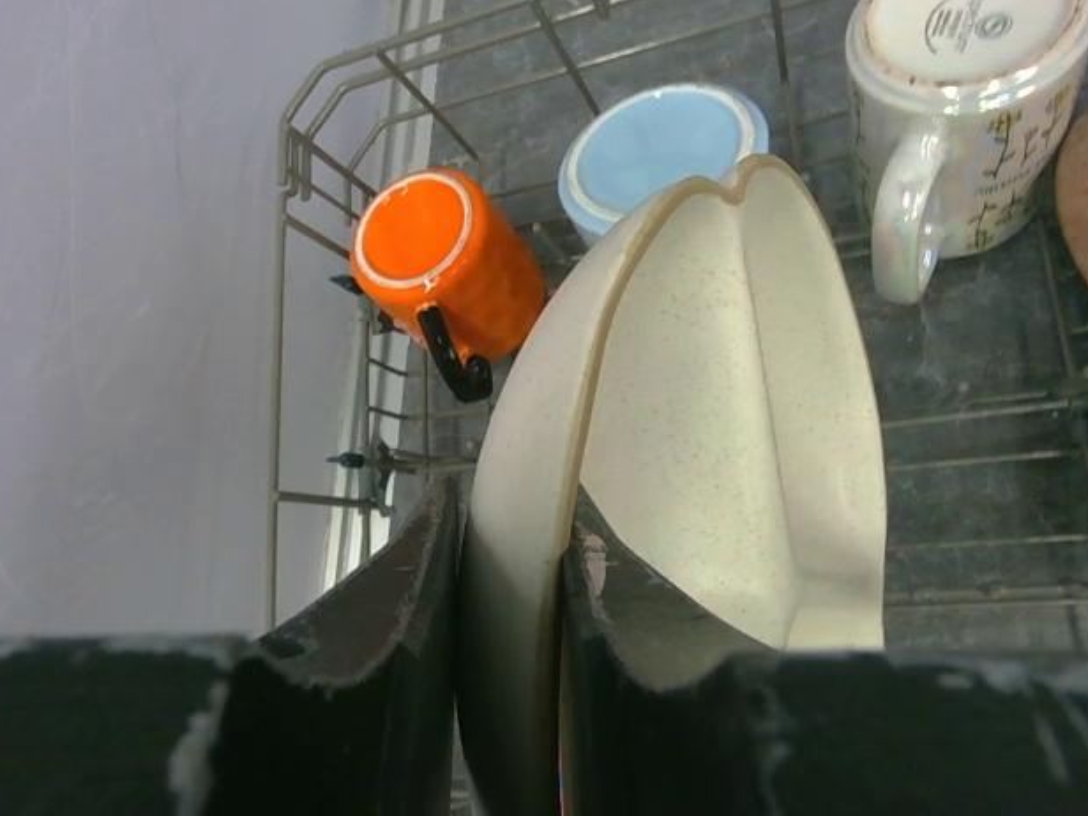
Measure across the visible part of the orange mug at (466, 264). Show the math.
Real size ≈ 8.0 cm
Edge pixels: (400, 324), (511, 226)
Apparent size = √((511 − 400)² + (324 − 226)²) = 148 px
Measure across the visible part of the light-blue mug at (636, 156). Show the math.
Real size ≈ 9.9 cm
Edge pixels: (560, 197), (746, 99)
Apparent size = √((746 − 560)² + (197 − 99)²) = 210 px
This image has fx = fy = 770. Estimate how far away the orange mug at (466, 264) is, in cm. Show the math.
Depth = focal length × real size / apparent size = 770 × 8.0 / 148 = 41.6 cm
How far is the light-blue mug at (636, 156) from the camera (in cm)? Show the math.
Depth = focal length × real size / apparent size = 770 × 9.9 / 210 = 36.3 cm
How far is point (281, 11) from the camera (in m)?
0.527
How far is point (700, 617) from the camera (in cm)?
7.9
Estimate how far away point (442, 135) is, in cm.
56.3
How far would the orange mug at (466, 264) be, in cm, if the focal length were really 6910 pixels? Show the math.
Depth = focal length × real size / apparent size = 6910 × 8.0 / 148 = 373.5 cm
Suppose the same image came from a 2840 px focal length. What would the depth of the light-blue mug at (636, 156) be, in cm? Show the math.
Depth = focal length × real size / apparent size = 2840 × 9.9 / 210 = 133.9 cm
